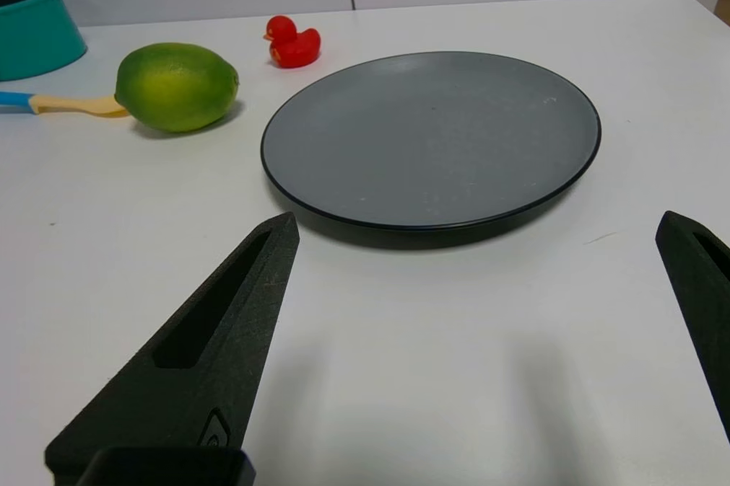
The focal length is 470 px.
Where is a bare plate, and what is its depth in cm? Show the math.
Location: (433, 140)
Edge pixels: (262, 140), (598, 140)
Size in the image = 598 - 262 = 336 px
Real size ≈ 21.5 cm
Depth = focal length * real size / size in the image = 470 * 21.5 / 336 = 30.1 cm
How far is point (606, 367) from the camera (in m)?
0.197
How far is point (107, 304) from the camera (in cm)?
23.7
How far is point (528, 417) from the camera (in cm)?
18.2
